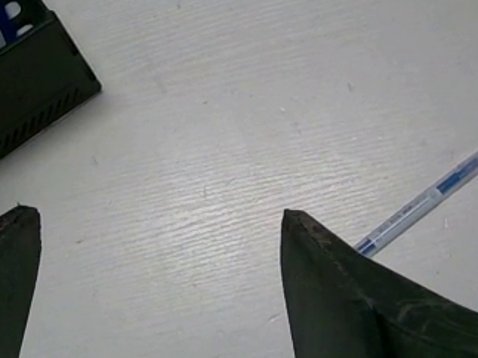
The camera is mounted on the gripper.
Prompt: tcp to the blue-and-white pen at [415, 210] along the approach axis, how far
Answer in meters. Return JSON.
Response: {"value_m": 0.11}

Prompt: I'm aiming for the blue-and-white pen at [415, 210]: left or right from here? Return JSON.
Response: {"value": "right"}

